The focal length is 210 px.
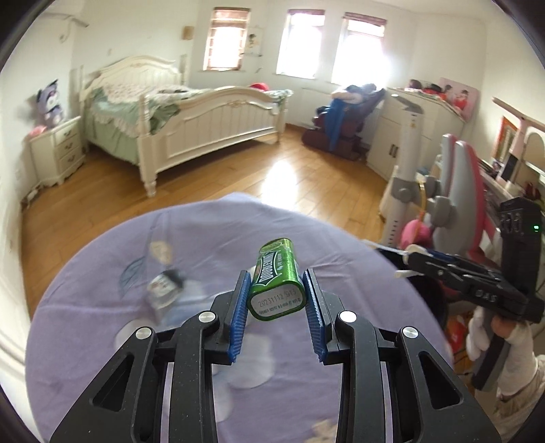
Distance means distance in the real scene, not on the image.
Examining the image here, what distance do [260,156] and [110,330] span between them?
6.895 ft

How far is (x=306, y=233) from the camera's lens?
0.33 metres

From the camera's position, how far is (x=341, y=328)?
0.08 m

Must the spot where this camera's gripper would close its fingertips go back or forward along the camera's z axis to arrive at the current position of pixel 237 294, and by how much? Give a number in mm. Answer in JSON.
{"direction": "back", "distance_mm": 34}

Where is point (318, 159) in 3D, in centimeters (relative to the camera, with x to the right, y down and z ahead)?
(52.0, -78.3, 229.2)

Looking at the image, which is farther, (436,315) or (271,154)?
(271,154)

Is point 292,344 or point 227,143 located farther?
point 227,143

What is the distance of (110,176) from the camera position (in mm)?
1457

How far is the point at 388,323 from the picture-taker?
21.7 cm

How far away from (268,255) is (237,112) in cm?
193.2

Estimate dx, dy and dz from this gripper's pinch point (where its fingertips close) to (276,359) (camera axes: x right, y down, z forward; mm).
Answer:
(3, 97, 51)

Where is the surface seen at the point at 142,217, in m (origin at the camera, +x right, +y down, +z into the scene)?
(-0.213, -0.016, 0.293)

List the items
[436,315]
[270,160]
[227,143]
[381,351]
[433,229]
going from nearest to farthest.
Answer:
1. [381,351]
2. [436,315]
3. [433,229]
4. [227,143]
5. [270,160]

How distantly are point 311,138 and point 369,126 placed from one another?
933 mm

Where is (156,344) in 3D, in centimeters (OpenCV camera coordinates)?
(-4.4, 4.4, 6.1)

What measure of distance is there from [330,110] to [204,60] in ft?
8.28

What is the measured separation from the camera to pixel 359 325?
7.3 cm

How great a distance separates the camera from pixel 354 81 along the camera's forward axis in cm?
243.0

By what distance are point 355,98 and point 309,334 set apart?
2.61m

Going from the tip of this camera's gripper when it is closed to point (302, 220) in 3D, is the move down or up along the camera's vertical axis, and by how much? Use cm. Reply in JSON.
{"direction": "up", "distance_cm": 4.6}

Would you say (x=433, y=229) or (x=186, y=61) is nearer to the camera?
(x=433, y=229)

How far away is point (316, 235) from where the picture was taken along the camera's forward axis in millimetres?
327

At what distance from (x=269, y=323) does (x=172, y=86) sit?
361.7 cm

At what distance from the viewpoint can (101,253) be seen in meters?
0.23

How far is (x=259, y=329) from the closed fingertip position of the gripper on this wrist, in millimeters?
107

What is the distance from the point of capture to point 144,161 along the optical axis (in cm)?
111.7

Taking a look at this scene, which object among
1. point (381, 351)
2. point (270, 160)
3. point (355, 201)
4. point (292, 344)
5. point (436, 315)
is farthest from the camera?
point (270, 160)
